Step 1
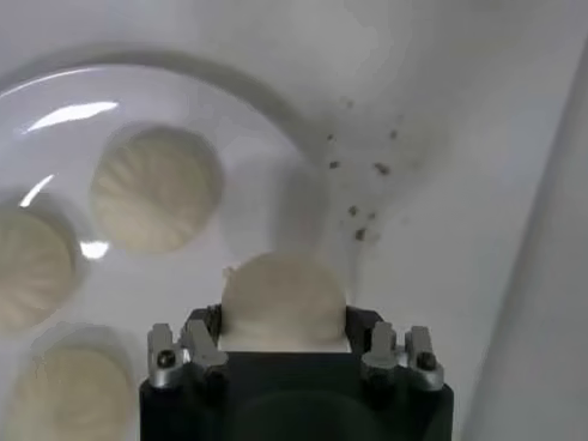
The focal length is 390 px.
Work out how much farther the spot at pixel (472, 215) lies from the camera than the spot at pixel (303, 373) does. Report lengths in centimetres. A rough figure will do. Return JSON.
{"result_cm": 22}
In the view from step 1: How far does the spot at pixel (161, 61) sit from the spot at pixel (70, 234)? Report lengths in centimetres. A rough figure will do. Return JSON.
{"result_cm": 15}
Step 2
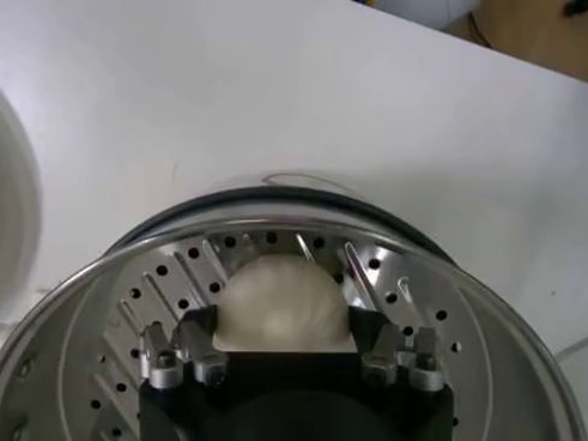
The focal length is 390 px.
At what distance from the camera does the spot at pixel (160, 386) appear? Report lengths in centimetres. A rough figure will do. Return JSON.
{"result_cm": 14}
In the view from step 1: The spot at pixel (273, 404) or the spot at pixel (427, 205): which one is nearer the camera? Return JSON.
{"result": "spot at pixel (273, 404)"}
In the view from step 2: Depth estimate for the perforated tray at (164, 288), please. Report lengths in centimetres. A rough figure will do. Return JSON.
{"result_cm": 24}
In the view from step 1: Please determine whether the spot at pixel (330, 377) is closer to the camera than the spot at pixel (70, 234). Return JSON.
{"result": true}
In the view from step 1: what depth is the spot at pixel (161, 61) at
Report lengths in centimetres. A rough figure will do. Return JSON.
{"result_cm": 29}
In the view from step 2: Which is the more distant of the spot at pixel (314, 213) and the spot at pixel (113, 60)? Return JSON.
{"result": "spot at pixel (113, 60)"}
